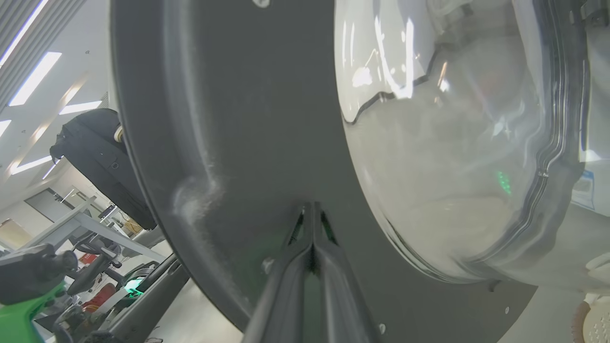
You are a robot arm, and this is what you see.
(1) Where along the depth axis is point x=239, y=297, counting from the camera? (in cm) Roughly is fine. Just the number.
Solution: 10
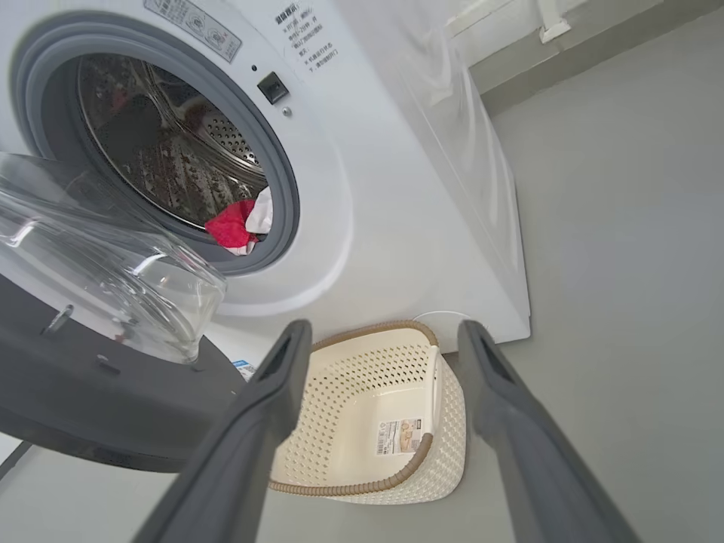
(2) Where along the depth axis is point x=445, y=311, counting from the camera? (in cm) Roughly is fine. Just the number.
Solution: 50
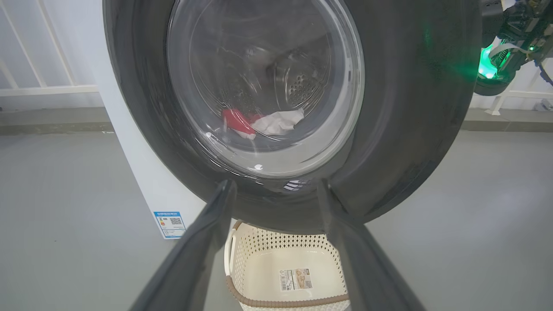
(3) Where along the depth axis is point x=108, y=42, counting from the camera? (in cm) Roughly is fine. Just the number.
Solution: 30
